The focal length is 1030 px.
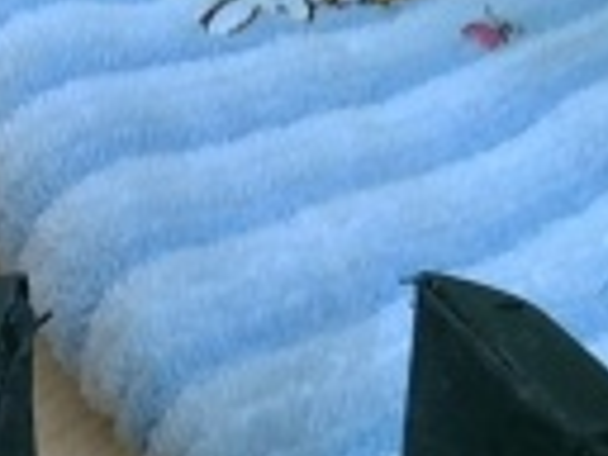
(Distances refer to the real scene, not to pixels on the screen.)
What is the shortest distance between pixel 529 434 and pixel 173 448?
0.190 ft

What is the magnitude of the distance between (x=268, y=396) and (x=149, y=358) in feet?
0.053

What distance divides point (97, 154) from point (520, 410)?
88 mm

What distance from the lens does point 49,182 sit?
0.147m

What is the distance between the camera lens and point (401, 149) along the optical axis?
0.576 feet

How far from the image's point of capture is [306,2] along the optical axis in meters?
0.197

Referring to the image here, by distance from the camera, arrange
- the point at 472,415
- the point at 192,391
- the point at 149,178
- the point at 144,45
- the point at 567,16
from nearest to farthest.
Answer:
the point at 472,415 → the point at 192,391 → the point at 149,178 → the point at 144,45 → the point at 567,16

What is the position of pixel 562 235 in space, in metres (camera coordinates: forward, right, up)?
(0.171, 0.039, -0.001)

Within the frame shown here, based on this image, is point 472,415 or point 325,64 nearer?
point 472,415

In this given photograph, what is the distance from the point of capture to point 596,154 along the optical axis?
18.3 cm

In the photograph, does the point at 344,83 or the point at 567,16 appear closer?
the point at 344,83

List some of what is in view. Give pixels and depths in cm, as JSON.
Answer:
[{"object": "towel", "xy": [439, 182], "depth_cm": 17.3}]

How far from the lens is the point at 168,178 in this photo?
153 millimetres

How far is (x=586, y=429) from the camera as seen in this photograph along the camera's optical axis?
3.01 inches

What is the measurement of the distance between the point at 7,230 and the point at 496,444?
8.6 cm

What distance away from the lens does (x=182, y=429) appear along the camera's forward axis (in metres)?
0.127

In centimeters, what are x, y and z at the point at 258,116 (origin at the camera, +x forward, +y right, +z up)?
(17.0, -0.8, 1.8)

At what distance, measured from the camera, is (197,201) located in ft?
0.497
